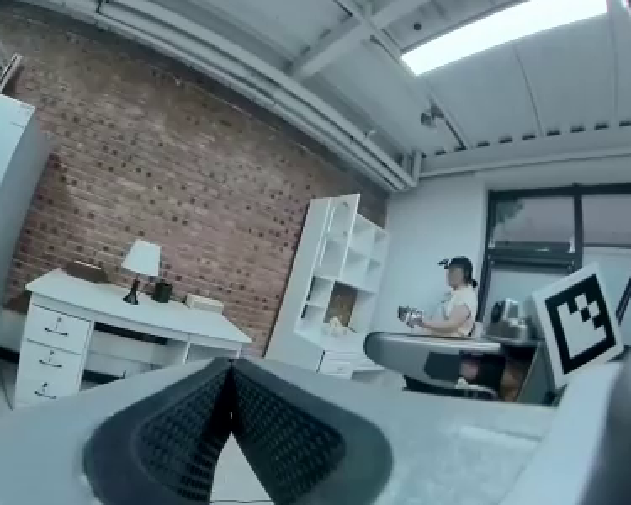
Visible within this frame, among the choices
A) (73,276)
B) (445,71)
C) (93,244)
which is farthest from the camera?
(445,71)

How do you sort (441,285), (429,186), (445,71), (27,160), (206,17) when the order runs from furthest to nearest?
1. (429,186)
2. (441,285)
3. (445,71)
4. (206,17)
5. (27,160)

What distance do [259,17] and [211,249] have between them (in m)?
1.885

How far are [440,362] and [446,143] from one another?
3.207 meters

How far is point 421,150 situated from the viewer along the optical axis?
299.6 cm

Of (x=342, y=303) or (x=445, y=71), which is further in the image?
(x=342, y=303)

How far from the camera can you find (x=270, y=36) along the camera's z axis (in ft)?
5.500

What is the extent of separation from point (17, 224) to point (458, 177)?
386.9 centimetres

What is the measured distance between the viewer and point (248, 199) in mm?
2025

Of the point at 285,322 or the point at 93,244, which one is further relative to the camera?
the point at 285,322

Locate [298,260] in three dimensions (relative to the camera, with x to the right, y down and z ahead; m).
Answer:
(-0.146, 0.068, 2.305)

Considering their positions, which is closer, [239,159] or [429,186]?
[239,159]

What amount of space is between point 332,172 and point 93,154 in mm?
2227

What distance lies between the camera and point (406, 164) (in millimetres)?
3139

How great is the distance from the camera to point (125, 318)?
3.161 ft

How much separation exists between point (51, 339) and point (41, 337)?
0.051 m

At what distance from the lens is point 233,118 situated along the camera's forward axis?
6.150 ft

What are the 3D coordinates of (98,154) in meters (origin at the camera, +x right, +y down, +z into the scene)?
(-1.394, -0.667, 1.196)

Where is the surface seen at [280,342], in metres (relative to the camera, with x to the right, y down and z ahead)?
(-0.275, 0.777, 2.144)

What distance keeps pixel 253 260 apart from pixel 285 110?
4.386ft

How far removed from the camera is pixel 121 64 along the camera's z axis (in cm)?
120.7

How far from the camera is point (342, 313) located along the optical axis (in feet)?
9.478

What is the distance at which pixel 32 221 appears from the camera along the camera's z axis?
3.064ft
